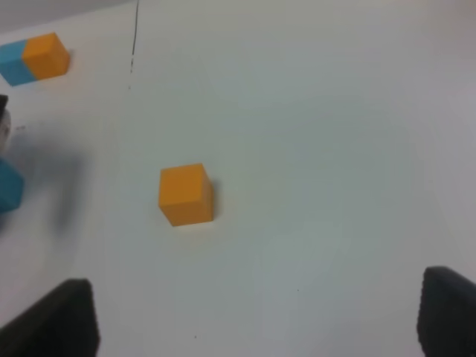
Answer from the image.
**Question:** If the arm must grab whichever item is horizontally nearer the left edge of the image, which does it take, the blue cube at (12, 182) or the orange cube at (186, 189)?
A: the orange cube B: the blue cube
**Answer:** B

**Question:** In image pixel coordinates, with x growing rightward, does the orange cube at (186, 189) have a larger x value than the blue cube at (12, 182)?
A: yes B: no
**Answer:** A

